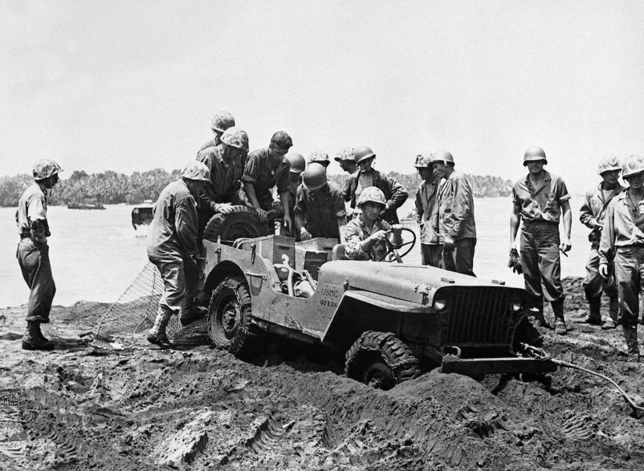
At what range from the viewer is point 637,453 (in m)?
4.73

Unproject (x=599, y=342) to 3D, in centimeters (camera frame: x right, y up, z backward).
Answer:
(317, -122, -835)

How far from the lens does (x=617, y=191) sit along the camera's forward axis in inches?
383

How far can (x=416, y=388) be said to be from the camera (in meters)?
5.31

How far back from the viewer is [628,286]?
24.1 feet

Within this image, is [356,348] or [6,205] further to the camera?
[6,205]

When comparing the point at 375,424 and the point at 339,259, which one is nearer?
the point at 375,424

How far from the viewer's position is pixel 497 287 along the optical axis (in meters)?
5.86

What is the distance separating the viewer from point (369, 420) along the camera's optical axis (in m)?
5.22

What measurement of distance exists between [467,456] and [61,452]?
8.65 ft

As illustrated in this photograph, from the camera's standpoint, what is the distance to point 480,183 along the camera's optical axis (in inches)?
984

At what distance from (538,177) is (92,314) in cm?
663

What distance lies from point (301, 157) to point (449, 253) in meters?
3.05

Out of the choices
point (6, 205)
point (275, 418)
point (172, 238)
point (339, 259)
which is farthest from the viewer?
point (6, 205)

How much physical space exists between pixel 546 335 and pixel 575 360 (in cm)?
137

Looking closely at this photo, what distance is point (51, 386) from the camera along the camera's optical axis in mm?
6457

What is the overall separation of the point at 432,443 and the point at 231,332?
353 cm

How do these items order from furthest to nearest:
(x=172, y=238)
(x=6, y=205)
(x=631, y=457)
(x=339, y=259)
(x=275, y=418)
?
1. (x=6, y=205)
2. (x=172, y=238)
3. (x=339, y=259)
4. (x=275, y=418)
5. (x=631, y=457)

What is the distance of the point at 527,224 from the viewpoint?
29.7ft

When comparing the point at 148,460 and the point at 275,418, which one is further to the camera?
the point at 275,418

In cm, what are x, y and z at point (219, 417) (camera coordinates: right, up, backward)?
(-77, -136, -546)

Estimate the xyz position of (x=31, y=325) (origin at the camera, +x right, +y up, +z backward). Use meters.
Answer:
(-3.25, -1.00, -8.16)

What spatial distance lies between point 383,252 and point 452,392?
6.65ft
